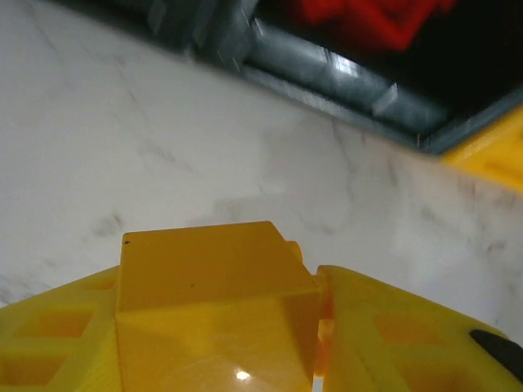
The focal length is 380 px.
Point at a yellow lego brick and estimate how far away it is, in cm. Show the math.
Position in the image: (219, 304)
Endpoints: (117, 313), (318, 313)
Size in pixels = 318 - 117 = 201 px
Actual size ~ 3.7 cm
Depth = focal length * actual size / size in pixels = 380 * 3.7 / 201 = 7.0 cm
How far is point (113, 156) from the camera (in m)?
0.16
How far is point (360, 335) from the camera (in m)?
0.06
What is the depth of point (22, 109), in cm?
15.1
